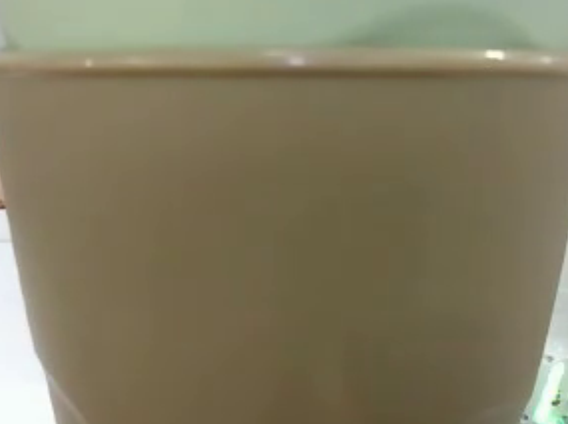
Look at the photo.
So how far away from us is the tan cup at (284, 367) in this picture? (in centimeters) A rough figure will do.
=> 7 centimeters
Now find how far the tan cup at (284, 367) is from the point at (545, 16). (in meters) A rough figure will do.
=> 0.05 meters
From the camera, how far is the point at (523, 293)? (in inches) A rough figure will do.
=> 3 inches
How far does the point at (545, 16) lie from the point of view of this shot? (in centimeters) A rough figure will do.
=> 7 centimeters
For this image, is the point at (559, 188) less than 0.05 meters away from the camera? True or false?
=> false
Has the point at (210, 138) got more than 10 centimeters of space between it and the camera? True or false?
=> false
